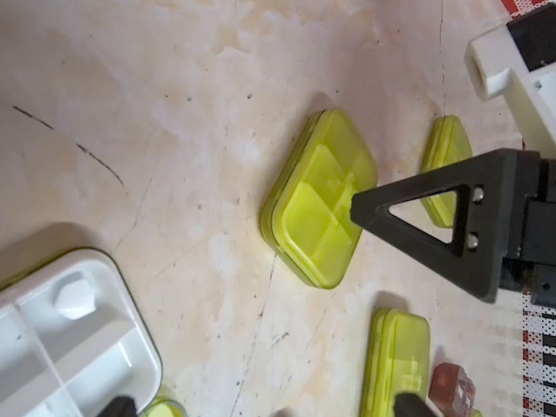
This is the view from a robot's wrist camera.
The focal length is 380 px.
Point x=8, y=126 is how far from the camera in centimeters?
13.1 cm

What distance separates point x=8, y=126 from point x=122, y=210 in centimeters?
5.1 cm

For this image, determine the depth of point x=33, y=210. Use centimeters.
13.8 cm

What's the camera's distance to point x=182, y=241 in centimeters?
18.4 cm

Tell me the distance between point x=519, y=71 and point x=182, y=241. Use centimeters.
19.9 cm

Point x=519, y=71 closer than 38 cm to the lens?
yes

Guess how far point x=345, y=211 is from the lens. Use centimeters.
24.4 cm

